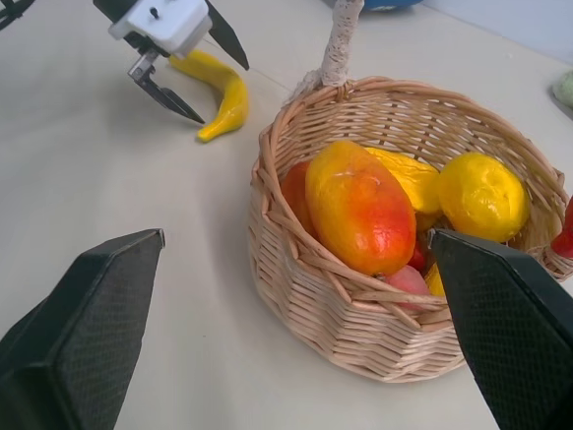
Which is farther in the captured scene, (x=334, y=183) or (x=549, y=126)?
(x=549, y=126)

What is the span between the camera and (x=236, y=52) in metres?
0.363

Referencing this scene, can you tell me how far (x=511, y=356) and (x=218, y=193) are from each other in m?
0.291

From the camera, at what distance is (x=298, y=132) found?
0.911ft

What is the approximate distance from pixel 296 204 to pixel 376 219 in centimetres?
6.2

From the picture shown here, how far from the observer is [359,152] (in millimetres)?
249

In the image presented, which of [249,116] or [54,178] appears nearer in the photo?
[54,178]

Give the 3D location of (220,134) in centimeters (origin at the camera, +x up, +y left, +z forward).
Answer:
(7.9, 6.5, 37.5)

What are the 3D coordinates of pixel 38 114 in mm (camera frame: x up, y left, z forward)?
(102, 251, 382)

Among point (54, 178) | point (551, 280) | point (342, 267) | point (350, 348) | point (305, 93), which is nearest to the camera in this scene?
point (551, 280)

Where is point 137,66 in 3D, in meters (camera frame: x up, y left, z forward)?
(0.119, 0.119, 0.304)

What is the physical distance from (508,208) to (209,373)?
214mm

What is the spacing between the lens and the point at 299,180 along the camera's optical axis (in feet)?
0.878

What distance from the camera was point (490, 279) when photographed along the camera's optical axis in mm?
76

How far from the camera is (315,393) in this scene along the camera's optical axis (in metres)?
0.243

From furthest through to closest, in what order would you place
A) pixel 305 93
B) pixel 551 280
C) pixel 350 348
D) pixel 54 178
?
pixel 54 178 > pixel 305 93 > pixel 350 348 > pixel 551 280

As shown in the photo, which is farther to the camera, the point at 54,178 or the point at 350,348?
the point at 54,178

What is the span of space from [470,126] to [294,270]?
19.3cm

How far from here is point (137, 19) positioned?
0.268 metres

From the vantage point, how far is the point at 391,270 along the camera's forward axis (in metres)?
0.209

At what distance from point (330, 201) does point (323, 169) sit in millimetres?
26

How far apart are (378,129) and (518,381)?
276 millimetres

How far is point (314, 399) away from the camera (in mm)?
241
